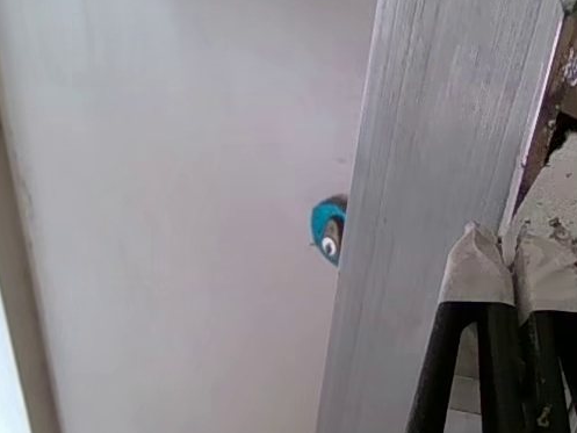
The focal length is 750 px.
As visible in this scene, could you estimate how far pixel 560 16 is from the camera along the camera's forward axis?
0.457 ft

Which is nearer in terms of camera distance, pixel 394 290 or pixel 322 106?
pixel 394 290

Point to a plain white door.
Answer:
(189, 154)

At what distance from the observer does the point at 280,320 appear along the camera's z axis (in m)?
0.618

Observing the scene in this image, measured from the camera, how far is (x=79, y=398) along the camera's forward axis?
40.59 inches

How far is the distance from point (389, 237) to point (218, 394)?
1.884ft

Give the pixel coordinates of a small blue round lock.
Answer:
[330,230]

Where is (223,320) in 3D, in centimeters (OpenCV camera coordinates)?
(-5.5, 9.4, 68.6)

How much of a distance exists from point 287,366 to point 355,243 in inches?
17.44

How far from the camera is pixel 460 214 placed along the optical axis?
174 mm

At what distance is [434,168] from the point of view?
0.175 meters

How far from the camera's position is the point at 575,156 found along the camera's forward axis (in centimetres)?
13.2

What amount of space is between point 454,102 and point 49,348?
973 mm

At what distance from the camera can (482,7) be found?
15.2cm

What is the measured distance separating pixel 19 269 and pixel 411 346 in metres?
0.870

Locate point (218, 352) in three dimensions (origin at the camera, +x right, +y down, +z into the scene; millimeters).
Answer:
(-61, 126, 711)

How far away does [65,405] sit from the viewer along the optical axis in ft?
3.574
